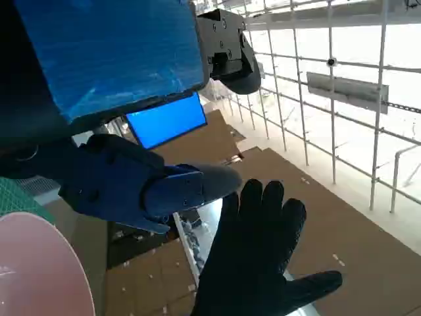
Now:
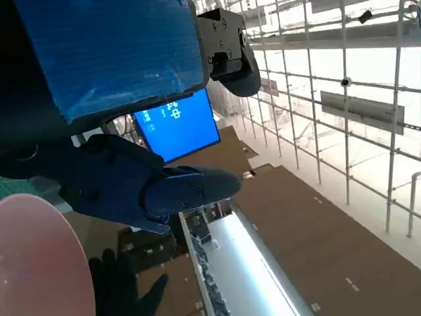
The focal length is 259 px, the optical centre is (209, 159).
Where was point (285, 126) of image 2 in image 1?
[272, 109]
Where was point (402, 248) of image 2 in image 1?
[385, 224]
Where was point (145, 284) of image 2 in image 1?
[136, 270]
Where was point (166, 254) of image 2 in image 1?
[156, 239]
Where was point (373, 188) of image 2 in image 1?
[359, 167]
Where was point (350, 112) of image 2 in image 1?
[336, 93]
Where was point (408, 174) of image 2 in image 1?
[392, 152]
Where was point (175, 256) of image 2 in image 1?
[166, 241]
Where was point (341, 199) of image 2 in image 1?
[328, 179]
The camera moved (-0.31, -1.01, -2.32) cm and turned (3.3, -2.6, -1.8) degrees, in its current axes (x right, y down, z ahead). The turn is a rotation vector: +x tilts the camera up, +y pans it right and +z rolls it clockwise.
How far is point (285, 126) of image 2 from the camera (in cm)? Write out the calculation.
In image 1: (272, 109)
Lens distortion: small
Corrected for the turn = (272, 109) rotated by (-3.3, 2.6, 1.8) degrees = (285, 126)
Disparity in x = 285 - 285 = 0 px, too small to triangulate
Depth by eye ≈ 418.2 cm
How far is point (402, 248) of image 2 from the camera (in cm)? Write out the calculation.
In image 1: (385, 224)
Lens distortion: small
Corrected for the turn = (385, 224) rotated by (-3.3, 2.6, 1.8) degrees = (404, 249)
Disparity in x = 404 - 402 = 2 px, too small to triangulate
Depth by eye ≈ 230.9 cm
